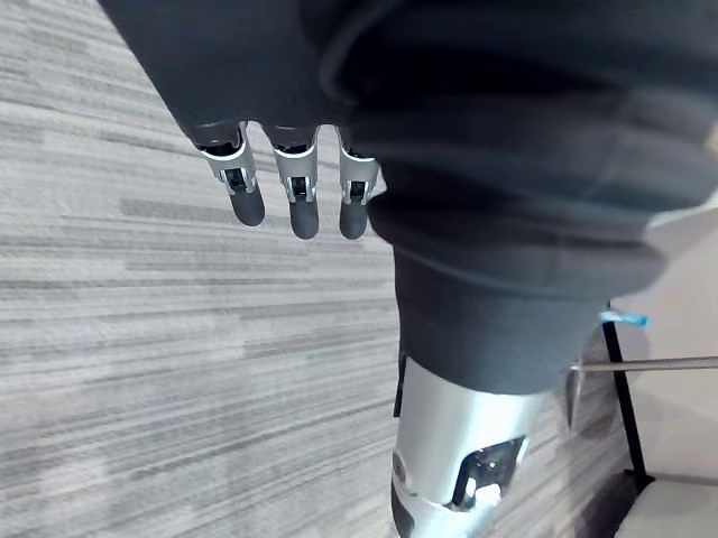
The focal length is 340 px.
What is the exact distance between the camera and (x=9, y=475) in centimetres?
41.8

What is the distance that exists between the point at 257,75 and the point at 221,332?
60.4 cm

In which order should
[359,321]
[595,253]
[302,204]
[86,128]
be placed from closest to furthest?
[595,253], [302,204], [86,128], [359,321]

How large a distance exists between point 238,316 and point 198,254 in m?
0.132

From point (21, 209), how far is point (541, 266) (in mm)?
672

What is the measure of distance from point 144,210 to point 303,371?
40.7cm

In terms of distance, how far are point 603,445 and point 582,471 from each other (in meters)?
0.236

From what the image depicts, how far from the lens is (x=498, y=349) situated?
0.226 feet

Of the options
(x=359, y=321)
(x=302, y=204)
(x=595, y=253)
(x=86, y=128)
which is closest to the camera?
(x=595, y=253)

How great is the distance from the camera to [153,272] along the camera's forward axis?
563 millimetres

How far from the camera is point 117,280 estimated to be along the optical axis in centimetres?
53.1

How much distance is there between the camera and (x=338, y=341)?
75.3 centimetres

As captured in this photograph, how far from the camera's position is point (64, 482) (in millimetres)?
450

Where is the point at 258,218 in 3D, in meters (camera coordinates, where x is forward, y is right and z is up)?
(0.174, -0.056, 0.032)

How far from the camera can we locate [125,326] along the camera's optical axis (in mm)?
526

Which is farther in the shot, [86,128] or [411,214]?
[86,128]

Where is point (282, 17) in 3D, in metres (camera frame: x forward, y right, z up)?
(0.060, -0.015, 0.046)

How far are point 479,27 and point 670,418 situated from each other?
6.664ft

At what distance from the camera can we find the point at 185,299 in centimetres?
58.5

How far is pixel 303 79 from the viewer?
6.9 centimetres

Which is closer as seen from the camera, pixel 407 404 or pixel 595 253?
pixel 595 253

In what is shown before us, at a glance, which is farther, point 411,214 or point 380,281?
point 380,281

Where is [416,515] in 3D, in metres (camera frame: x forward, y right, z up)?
(0.098, 0.014, -0.067)
